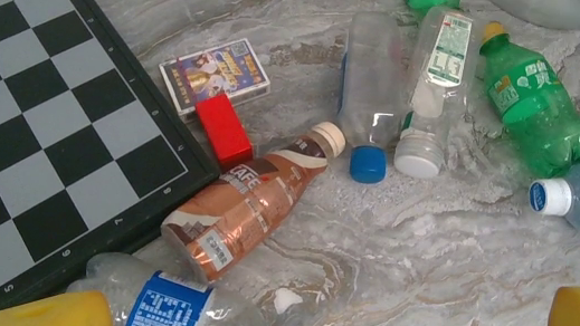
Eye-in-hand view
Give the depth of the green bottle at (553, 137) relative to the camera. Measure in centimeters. Its depth is about 37.8 centimeters.
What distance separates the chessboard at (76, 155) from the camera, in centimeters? 33.6 centimeters or so.
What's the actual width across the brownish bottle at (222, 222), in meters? Something like 0.053 meters.
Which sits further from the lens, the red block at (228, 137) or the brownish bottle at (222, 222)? The red block is the more distant one.
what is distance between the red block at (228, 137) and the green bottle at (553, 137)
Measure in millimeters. About 280 millimeters, straight-line.
